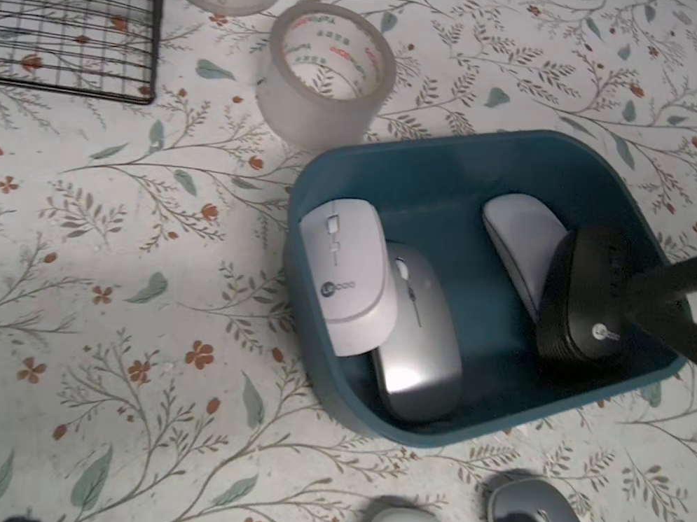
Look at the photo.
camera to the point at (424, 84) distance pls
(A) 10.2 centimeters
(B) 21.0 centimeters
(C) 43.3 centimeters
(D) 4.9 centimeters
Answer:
(C) 43.3 centimeters
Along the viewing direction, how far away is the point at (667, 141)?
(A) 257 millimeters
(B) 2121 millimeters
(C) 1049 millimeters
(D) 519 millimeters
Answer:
(D) 519 millimeters
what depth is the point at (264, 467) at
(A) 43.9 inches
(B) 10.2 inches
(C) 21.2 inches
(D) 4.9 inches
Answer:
(B) 10.2 inches
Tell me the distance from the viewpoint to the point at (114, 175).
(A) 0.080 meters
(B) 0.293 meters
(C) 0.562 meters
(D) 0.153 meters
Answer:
(B) 0.293 meters
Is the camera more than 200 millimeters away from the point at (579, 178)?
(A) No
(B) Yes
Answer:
(B) Yes
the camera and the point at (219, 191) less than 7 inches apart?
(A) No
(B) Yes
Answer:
(A) No
